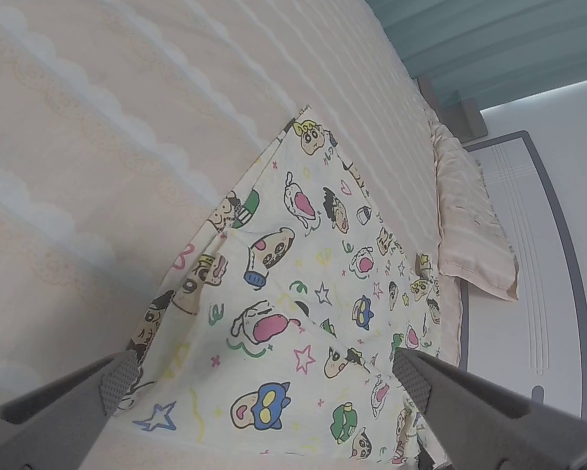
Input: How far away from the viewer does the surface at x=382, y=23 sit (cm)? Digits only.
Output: 115.6
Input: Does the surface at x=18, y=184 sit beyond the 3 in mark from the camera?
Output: yes
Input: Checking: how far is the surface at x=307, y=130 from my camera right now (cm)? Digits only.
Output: 29.0
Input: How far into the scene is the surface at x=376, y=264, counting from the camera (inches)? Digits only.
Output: 14.8
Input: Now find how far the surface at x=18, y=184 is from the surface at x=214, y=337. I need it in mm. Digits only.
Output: 139
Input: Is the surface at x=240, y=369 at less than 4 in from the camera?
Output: no
